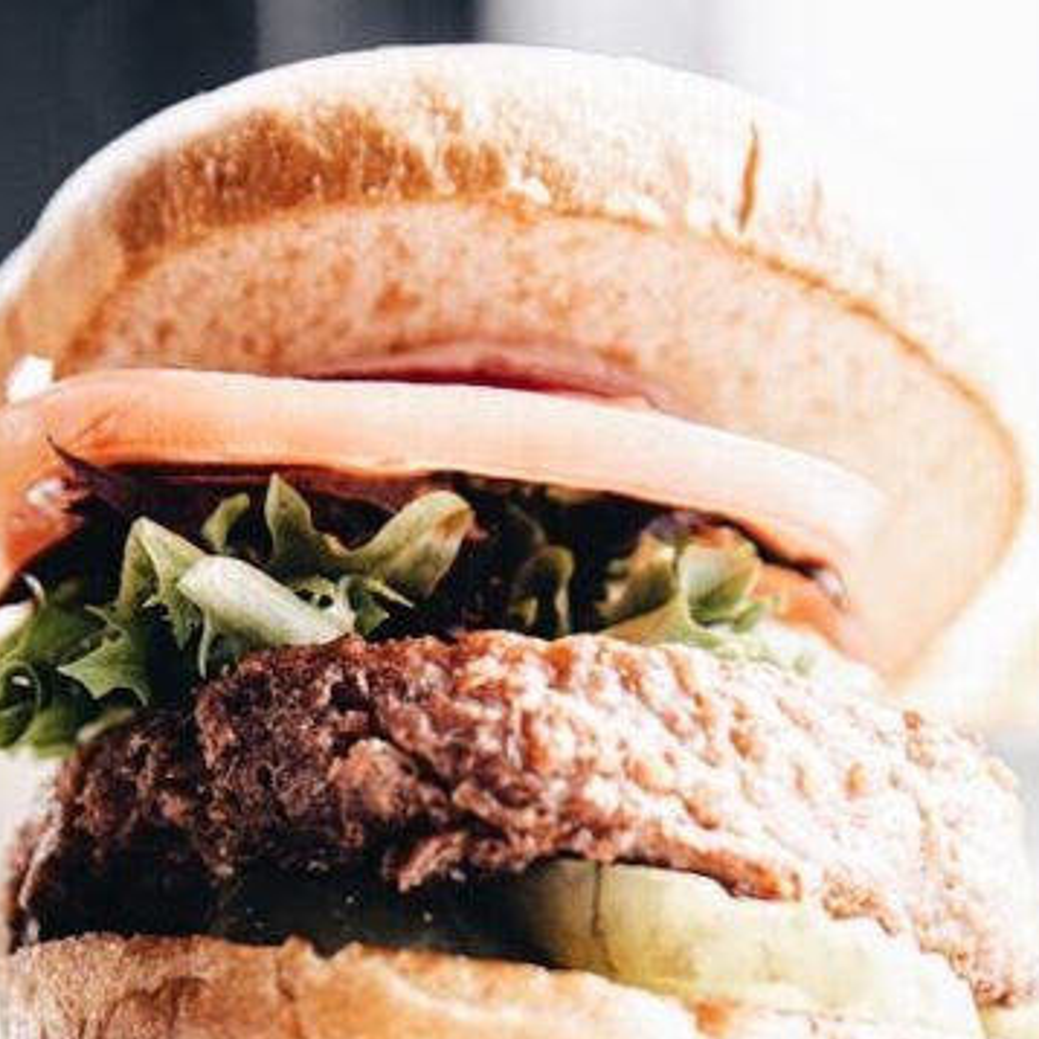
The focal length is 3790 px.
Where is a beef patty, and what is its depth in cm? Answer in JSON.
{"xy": [535, 790], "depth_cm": 35.0}
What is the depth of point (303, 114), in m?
0.367
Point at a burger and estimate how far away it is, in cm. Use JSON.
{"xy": [483, 605], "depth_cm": 38.3}
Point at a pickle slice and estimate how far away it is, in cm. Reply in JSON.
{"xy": [732, 947], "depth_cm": 35.4}
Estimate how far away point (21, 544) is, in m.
0.407
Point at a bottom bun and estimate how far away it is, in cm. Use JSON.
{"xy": [454, 1023], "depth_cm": 35.0}
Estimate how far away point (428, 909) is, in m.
0.356
